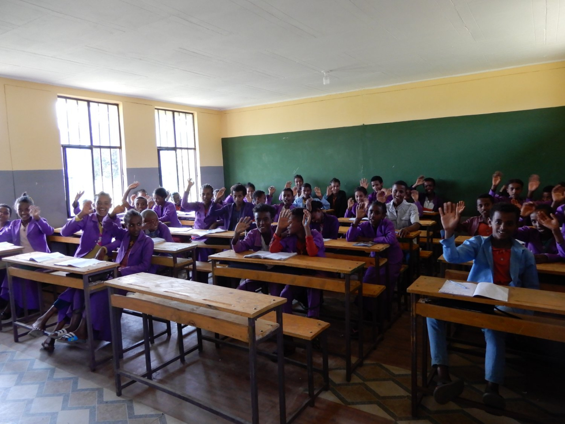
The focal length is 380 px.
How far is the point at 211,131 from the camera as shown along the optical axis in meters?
9.19

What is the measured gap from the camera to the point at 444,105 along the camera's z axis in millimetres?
6562

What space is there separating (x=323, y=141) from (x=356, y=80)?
5.50 feet

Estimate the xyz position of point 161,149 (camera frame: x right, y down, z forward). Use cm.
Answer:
(-257, -132, 805)

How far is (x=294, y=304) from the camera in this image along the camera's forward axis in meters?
4.10

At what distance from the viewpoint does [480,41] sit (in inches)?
181

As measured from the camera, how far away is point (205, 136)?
9016mm

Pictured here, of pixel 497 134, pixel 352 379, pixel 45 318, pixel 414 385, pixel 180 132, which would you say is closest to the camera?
pixel 414 385

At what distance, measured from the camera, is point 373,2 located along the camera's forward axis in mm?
3375

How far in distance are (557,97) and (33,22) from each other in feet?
22.3

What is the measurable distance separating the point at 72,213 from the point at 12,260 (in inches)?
119

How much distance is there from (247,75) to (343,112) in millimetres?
2470

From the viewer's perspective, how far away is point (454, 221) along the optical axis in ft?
7.92

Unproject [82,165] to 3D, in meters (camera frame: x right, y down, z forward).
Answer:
(-3.49, -0.81, 6.64)

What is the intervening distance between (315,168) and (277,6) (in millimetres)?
4946

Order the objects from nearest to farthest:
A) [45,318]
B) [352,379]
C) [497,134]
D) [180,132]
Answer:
[352,379] < [45,318] < [497,134] < [180,132]

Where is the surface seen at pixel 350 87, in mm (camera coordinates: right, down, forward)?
(1285, -2352, 7207)

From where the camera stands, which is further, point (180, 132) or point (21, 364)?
point (180, 132)

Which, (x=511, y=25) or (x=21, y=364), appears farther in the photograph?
(x=511, y=25)

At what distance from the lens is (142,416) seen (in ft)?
7.56

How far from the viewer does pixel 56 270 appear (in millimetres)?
3324

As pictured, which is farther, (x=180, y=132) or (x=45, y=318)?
(x=180, y=132)

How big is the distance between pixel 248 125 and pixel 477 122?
16.1ft
